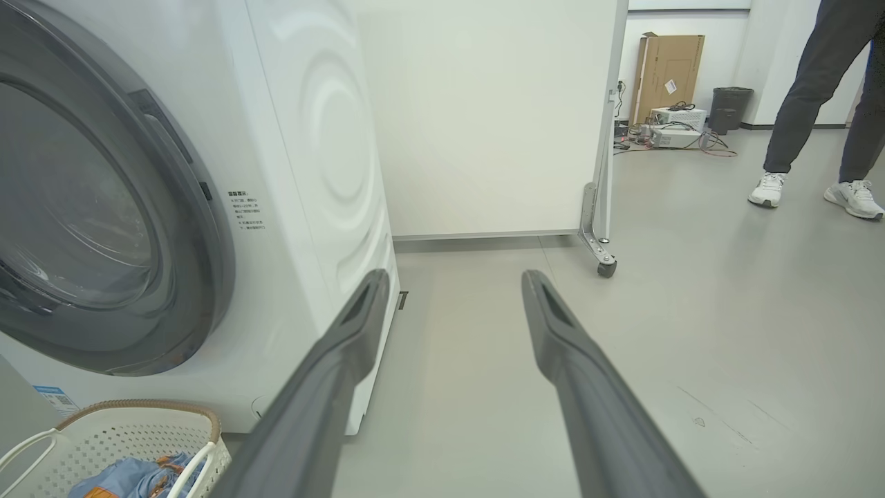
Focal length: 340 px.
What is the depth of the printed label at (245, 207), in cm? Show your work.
Real span ≈ 4.4 cm
Endpoints: (240, 190), (252, 230)
Span in pixels = √((252 - 240)² + (230 - 190)²) = 42 px
Depth = focal length × real span / span in pixels = 340 × 4.4 / 42 = 35.6 cm
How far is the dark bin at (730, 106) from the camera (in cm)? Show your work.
Real span ≈ 27.9 cm
Endpoints: (727, 128), (734, 87)
Span in pixels = √((734 - 727)² + (128 - 87)²) = 42 px
Depth = focal length × real span / span in pixels = 340 × 27.9 / 42 = 225.9 cm
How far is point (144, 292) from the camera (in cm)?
41.3
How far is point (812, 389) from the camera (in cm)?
59.3
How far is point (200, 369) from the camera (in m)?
0.498
